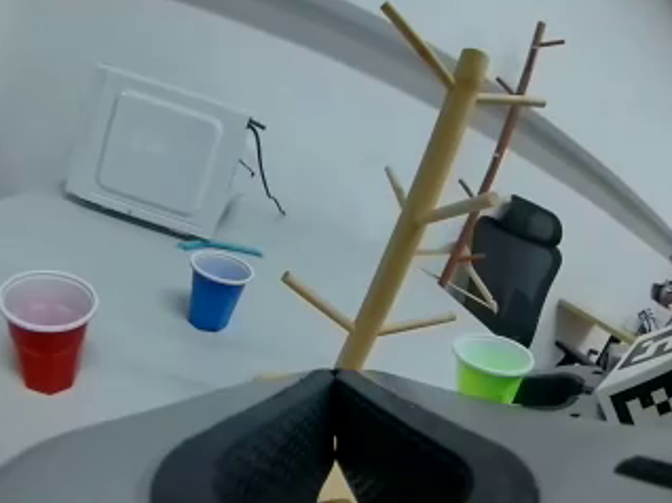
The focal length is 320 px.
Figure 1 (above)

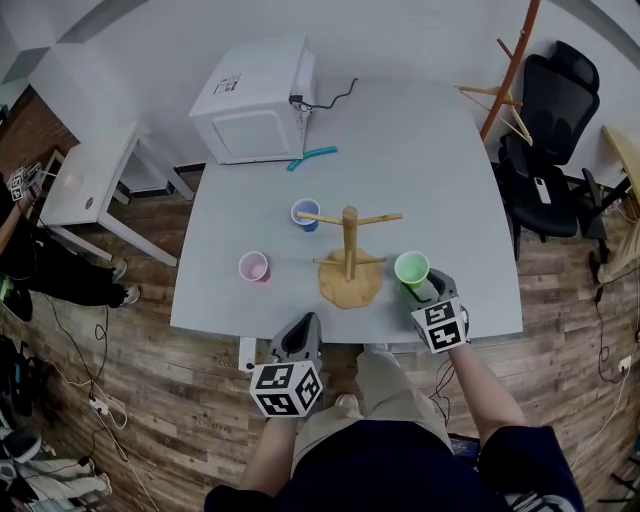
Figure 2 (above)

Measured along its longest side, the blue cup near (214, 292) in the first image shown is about 10 centimeters.
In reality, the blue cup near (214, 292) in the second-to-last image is 6 centimeters wide.
